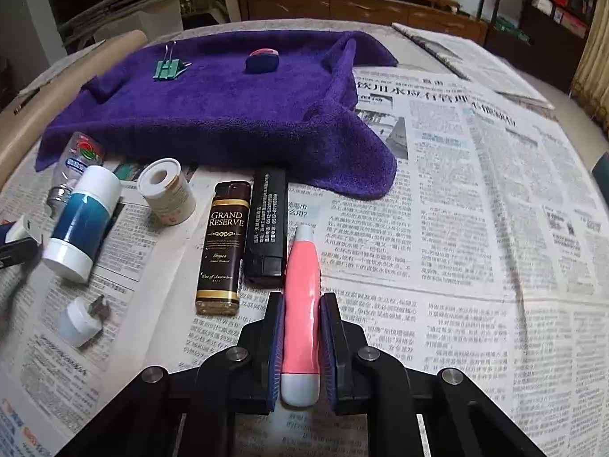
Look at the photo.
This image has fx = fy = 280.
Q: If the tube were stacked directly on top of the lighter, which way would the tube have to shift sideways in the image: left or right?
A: Right
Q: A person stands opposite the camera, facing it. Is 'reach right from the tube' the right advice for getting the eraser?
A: No
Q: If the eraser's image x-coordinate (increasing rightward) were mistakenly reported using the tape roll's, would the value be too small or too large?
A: Too small
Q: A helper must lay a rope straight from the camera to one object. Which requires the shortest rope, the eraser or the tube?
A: The tube
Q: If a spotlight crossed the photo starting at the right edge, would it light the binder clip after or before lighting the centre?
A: After
